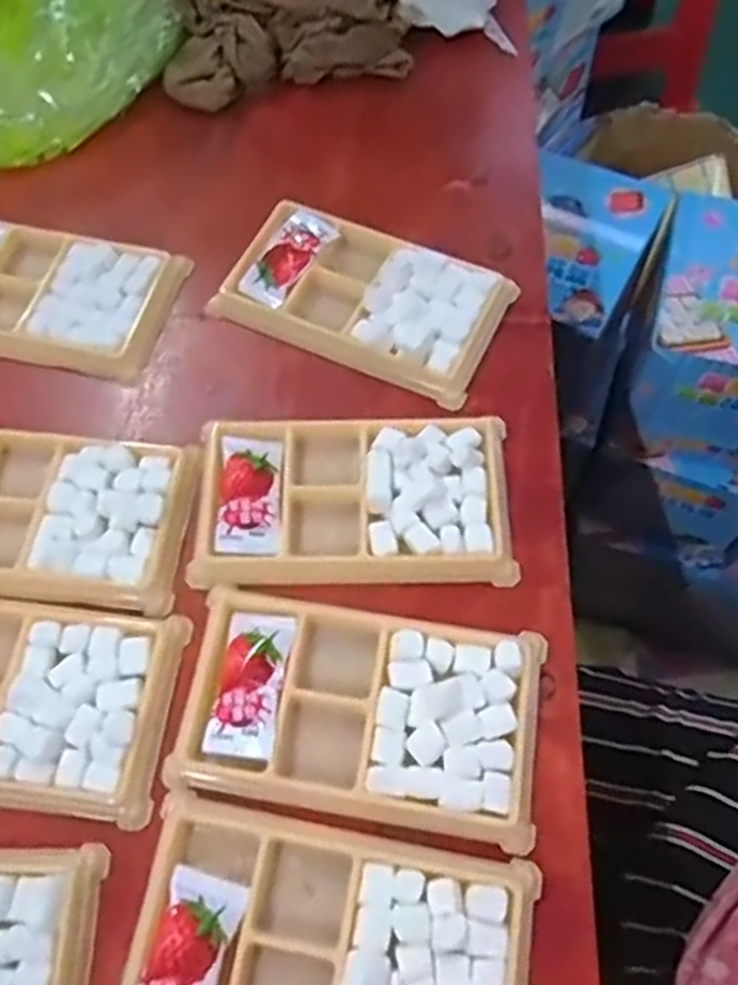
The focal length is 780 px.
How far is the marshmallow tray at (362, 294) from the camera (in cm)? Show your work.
Endpoints: (246, 248), (489, 347)
Real size ≈ 13.1 cm
Size in pixels = √((489 - 246)² + (347 - 248)²) = 262 px
Distance = focal length × real size / size in pixels = 780 × 13.1 / 262 = 39.0 cm
